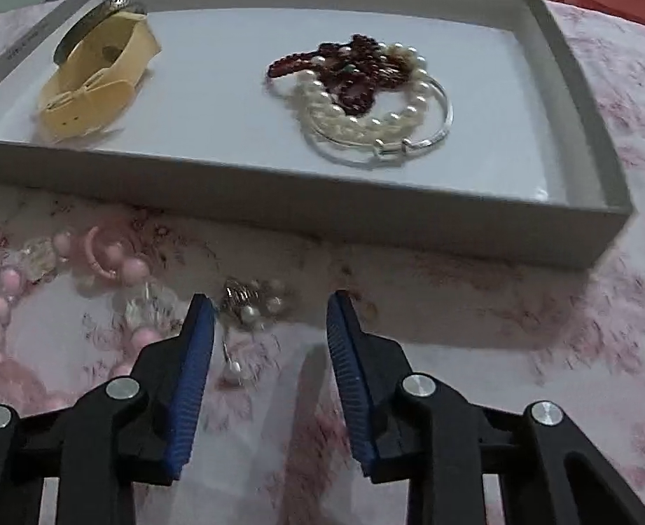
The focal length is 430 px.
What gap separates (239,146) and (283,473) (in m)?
0.132

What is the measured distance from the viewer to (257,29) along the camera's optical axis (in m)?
0.238

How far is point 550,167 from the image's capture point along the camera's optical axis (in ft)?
0.554

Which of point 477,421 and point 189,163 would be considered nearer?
point 477,421

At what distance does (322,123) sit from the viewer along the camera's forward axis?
177 mm

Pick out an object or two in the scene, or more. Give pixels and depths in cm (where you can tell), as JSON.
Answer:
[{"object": "pink bead bracelet", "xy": [48, 303]}, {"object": "grey tray", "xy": [272, 204], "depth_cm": 14.1}]

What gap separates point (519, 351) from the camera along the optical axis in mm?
129

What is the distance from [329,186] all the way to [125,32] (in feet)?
0.538

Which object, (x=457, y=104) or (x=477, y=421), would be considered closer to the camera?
(x=477, y=421)

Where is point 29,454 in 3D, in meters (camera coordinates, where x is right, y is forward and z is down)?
(-0.052, 0.061, 0.039)

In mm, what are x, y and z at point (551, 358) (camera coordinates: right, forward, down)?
(76, 127, 34)

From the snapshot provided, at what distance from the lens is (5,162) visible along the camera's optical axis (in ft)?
0.506

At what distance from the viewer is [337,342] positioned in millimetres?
106

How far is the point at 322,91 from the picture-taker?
0.183 meters

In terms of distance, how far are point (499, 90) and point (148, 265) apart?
7.35 inches

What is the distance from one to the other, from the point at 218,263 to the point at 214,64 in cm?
13.1

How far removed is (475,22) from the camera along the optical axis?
0.236 meters

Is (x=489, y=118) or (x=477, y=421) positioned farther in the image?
(x=489, y=118)
